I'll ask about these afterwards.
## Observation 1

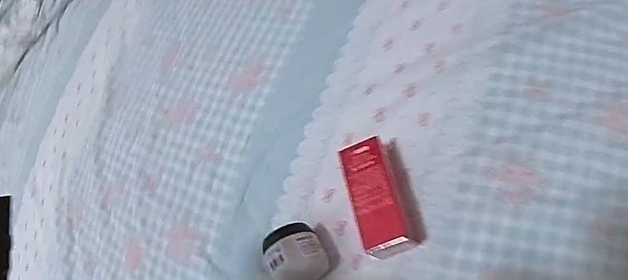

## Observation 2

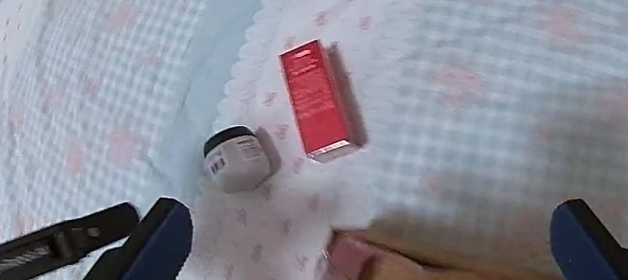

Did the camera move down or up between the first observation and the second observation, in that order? Down
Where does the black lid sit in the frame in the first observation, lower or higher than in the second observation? Lower
